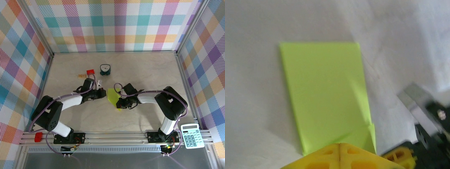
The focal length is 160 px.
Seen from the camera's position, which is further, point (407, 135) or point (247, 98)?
point (407, 135)

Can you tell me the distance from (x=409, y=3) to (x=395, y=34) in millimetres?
86

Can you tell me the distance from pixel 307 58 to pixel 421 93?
0.106m

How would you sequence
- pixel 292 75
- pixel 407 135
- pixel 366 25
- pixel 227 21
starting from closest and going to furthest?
pixel 227 21, pixel 292 75, pixel 366 25, pixel 407 135

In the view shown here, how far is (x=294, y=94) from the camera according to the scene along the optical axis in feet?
0.448

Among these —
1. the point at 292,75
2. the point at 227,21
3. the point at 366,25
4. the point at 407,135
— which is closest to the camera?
the point at 227,21

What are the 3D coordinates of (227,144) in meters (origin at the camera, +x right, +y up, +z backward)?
(-0.071, -0.039, -0.103)

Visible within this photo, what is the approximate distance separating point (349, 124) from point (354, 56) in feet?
0.251

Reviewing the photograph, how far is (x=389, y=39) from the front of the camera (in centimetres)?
23.9

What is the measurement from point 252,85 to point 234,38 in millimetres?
34

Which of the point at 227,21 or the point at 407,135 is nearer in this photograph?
the point at 227,21

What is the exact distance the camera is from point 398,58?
0.252 metres

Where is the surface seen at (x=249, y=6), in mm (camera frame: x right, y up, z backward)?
(-64, 56, -119)

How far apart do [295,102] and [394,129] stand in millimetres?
156

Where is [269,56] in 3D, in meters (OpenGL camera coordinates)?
(-0.052, 0.021, -0.126)

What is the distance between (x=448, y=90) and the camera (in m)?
0.133

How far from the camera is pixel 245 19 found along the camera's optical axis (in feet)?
0.384

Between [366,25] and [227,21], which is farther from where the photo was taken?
[366,25]

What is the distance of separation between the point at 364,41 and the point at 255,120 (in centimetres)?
14.8

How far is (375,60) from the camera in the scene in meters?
0.213

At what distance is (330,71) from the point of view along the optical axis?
0.535 feet

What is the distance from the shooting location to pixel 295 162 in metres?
0.069

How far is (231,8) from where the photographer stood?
0.112 metres
